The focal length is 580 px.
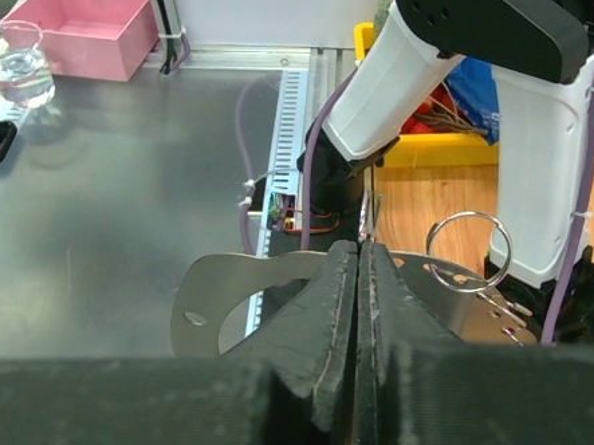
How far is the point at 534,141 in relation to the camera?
34.4 cm

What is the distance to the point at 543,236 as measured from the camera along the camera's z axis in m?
0.381

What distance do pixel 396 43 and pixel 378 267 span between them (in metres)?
0.320

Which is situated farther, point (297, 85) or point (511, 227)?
point (297, 85)

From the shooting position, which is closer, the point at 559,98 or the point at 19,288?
the point at 559,98

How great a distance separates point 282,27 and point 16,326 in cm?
53.4

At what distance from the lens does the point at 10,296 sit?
0.631 m

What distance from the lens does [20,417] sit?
3.5 cm

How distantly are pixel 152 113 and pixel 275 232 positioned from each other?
27.5 centimetres

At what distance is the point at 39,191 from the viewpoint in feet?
2.370

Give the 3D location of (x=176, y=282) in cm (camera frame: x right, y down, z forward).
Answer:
(-12.5, 6.2, 63.1)

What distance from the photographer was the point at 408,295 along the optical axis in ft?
0.341

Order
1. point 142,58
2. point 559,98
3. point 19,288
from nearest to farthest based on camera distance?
point 559,98, point 19,288, point 142,58

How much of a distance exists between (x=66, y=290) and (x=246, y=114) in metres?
0.320

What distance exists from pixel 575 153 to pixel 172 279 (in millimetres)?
435

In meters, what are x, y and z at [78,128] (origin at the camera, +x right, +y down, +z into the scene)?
(-0.288, -0.127, 0.791)

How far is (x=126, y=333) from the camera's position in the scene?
23.51 inches

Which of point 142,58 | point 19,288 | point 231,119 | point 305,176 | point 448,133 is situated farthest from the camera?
point 142,58

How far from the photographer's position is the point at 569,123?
1.048 feet

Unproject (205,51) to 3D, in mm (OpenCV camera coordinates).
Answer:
(-138, -263, 886)

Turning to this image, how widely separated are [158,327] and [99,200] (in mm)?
195

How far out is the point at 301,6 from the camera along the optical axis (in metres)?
0.830

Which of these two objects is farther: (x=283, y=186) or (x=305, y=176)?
(x=283, y=186)
